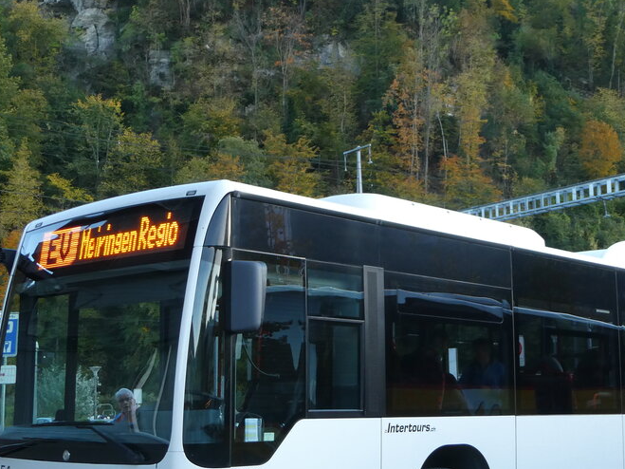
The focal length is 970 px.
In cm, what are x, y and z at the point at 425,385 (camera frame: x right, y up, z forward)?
(96, -129, 817)

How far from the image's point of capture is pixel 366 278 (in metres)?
7.91

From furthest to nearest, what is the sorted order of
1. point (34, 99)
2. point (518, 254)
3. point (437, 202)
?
point (34, 99) > point (437, 202) > point (518, 254)

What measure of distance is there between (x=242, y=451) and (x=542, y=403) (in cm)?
396

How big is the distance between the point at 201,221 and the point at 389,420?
2312 mm

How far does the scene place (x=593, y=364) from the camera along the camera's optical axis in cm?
1019

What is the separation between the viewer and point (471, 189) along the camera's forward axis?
207 feet

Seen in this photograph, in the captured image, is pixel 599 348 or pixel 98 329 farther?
pixel 599 348

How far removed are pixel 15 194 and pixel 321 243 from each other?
192 ft

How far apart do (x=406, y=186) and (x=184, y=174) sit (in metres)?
15.5

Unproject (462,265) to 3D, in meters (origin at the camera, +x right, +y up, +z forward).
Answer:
(1.39, -0.29, 8.94)

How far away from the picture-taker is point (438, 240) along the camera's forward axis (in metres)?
8.75

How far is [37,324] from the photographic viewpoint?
7669 mm

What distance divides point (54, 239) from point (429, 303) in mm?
3174

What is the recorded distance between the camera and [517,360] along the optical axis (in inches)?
364

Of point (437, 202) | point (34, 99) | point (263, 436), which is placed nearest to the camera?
point (263, 436)

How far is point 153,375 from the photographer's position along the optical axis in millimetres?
6673

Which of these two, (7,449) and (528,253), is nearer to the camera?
(7,449)

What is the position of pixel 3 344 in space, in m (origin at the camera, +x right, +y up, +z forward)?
(-2.41, -0.86, 7.70)

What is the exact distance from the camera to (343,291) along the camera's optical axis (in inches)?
301

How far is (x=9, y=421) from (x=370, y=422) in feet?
9.22

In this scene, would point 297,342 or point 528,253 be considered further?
point 528,253

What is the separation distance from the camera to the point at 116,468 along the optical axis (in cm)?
668
